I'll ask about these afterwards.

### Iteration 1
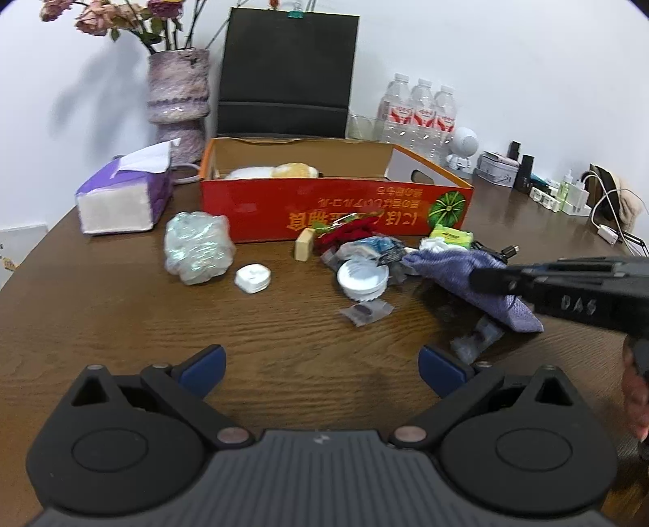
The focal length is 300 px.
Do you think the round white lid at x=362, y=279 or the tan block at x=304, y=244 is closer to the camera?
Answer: Closer: the round white lid
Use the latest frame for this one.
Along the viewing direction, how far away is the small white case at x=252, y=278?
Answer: That's 24.8 cm.

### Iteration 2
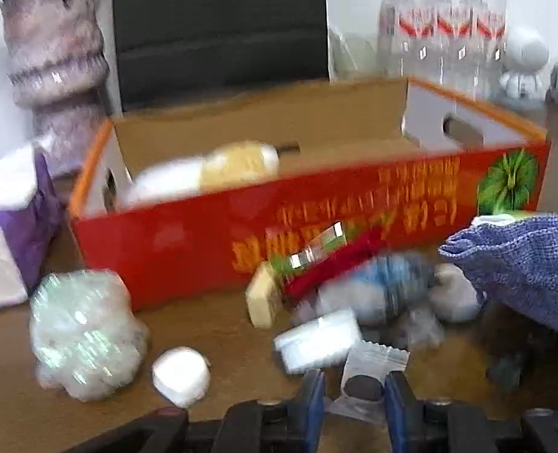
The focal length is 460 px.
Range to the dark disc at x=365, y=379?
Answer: Close to 14.1 cm.
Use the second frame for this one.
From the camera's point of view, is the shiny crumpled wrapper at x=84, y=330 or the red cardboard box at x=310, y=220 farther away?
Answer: The more distant is the red cardboard box.
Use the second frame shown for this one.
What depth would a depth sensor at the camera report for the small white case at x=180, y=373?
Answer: The small white case at x=180, y=373 sits about 21.4 cm away.
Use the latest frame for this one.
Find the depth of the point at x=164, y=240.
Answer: Looks like 25.5 cm.
